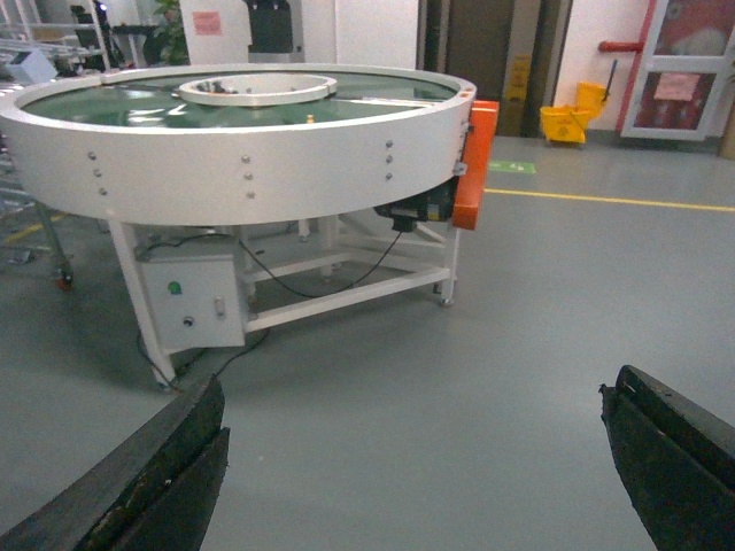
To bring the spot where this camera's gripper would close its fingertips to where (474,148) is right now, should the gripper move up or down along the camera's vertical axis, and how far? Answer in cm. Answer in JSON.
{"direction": "up", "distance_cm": 49.0}

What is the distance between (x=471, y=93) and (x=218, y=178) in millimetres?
949

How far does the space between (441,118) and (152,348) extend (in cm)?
113.1

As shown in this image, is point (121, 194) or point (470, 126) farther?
point (470, 126)

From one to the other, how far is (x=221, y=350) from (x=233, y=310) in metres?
0.380

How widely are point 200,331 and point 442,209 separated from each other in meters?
0.892

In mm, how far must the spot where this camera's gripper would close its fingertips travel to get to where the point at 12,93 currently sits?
1998

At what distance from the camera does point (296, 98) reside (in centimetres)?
166.3

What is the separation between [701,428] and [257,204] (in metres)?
1.191

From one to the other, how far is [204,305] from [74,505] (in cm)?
141.3

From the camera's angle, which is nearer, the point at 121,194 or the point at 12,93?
the point at 121,194

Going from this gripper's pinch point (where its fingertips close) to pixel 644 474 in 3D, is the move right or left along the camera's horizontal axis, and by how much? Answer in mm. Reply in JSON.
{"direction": "right", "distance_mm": 45}

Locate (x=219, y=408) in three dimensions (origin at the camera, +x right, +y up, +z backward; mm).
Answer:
(-41, -31, -118)

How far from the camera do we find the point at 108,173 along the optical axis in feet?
3.756

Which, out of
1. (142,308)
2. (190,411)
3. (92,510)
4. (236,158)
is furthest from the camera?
(142,308)

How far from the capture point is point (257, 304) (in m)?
1.959

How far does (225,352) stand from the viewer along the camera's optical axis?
1.712 m

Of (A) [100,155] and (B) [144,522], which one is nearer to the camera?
(B) [144,522]

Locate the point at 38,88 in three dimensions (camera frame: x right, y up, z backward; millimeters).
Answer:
(-1234, 718, -1673)

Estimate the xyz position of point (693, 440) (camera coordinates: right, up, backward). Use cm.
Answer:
(5.3, -2.6, -7.8)

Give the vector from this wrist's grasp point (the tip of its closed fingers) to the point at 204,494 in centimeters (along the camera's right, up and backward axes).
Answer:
(-4.9, -2.5, -0.6)

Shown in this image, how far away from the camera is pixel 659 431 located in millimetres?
86

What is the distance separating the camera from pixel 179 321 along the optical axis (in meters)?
1.410

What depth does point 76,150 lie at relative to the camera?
113.5 cm

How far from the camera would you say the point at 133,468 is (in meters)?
0.072

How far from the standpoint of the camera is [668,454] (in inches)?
3.31

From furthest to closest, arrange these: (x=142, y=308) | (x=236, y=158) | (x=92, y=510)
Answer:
(x=142, y=308)
(x=236, y=158)
(x=92, y=510)
